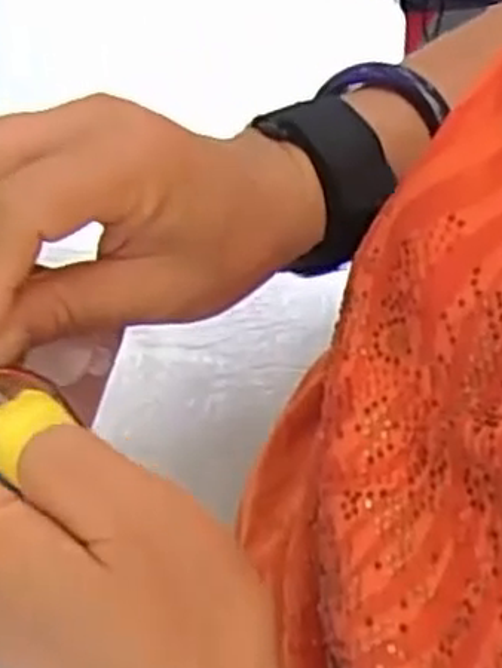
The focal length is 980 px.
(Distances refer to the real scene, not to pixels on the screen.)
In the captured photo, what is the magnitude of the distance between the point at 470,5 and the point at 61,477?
919 millimetres

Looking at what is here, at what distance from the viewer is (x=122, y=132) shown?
10.76 inches

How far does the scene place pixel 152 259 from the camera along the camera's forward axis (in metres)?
0.281

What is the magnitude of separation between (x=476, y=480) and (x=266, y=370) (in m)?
0.306

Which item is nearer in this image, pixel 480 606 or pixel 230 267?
pixel 480 606

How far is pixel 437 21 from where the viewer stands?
1.036 m

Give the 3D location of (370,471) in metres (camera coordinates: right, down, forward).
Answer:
(0.030, 0.035, 0.264)

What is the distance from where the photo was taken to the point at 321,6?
641mm

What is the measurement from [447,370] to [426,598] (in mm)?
55

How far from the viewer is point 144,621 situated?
0.224 meters

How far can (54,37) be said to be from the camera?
0.613 meters

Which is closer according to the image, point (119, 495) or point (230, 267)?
point (119, 495)

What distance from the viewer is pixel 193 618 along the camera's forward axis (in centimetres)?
22.8

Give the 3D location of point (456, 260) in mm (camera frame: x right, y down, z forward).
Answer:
(52, -19, 258)

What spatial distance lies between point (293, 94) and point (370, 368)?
1.431 feet

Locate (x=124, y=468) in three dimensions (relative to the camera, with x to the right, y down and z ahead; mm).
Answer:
(-30, 31, 234)

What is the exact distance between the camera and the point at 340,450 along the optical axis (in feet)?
0.883

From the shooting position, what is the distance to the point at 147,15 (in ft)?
2.028

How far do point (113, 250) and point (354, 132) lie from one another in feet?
0.309
